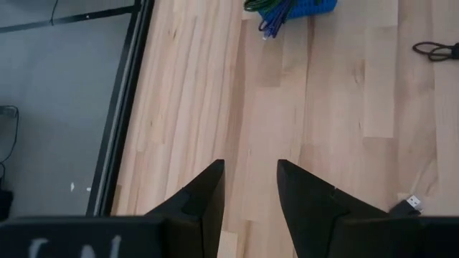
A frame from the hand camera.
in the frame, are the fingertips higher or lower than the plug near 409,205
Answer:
Higher.
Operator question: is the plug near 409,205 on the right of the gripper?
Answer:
Yes.
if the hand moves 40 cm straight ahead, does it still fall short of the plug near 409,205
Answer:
No.
